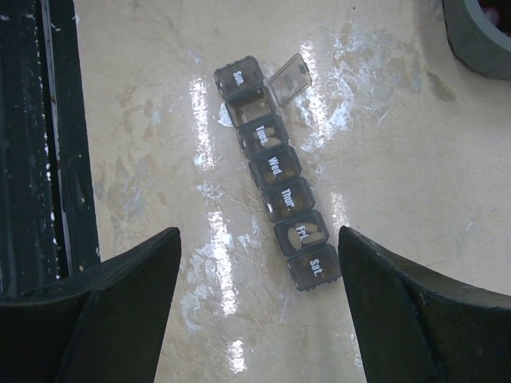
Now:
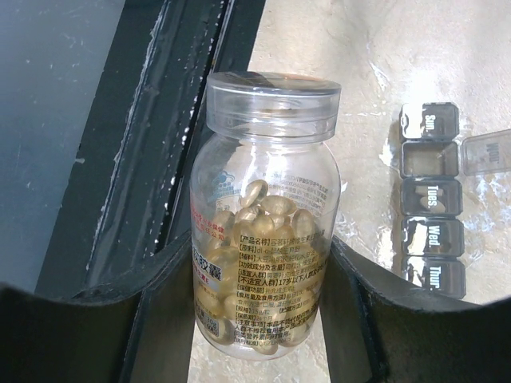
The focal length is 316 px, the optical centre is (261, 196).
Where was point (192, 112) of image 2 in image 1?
[46, 148]
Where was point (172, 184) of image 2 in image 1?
[53, 220]
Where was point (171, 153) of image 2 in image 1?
[41, 192]
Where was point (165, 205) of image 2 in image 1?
[54, 241]
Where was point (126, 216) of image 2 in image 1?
[20, 267]
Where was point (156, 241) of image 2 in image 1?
[57, 277]
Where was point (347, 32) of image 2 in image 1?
[155, 29]
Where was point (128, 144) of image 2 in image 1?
out of view
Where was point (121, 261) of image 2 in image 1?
hidden
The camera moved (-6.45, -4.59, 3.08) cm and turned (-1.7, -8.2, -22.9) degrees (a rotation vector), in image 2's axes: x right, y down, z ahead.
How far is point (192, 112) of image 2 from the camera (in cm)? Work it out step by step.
Same point in image 1: (46, 148)
Lens distortion: small
Corrected for the turn = (46, 148) rotated by (1.7, 8.2, 22.9) degrees = (138, 76)
Parallax in x = 138 − 192 = -54 px
Pixels from centre = 138 − 261 = -123 px
Depth = (focal length × move right − pixels from centre × move ahead) ÷ parallax = (316 × (-6.45) − (-123) × 3.08) ÷ (-54) = (-2038.2 − (-378.84)) ÷ (-54) = -1659.36 ÷ (-54) = 30.7 cm
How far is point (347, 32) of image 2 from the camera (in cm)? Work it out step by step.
Same point in image 1: (155, 29)
Lens distortion: small
Corrected for the turn = (155, 29) rotated by (1.7, 8.2, 22.9) degrees = (274, 1)
Parallax in x = 274 − 347 = -73 px
Pixels from centre = 274 − 261 = 13 px
Depth = (focal length × move right − pixels from centre × move ahead) ÷ parallax = (316 × (-6.45) − 13 × 3.08) ÷ (-73) = (-2038.2 − 40.04) ÷ (-73) = -2078.24 ÷ (-73) = 28.5 cm
